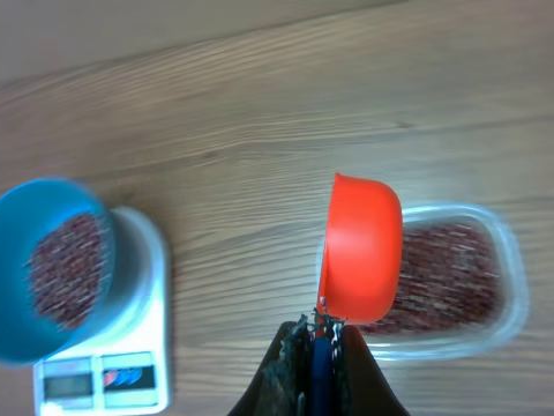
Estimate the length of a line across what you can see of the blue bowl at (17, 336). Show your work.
Real span ~ 16.6 cm
Opposite edges: (40, 179), (40, 358)
Span in the image = 358 - 179 = 179 px
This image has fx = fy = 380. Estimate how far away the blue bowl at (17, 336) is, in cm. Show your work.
Distance = focal length * real span / span in the image = 380 * 16.6 / 179 = 35.2 cm
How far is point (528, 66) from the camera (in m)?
0.391
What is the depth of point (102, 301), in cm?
31.9
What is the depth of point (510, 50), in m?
0.399
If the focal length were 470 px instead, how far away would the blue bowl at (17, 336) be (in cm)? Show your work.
Distance = focal length * real span / span in the image = 470 * 16.6 / 179 = 43.6 cm
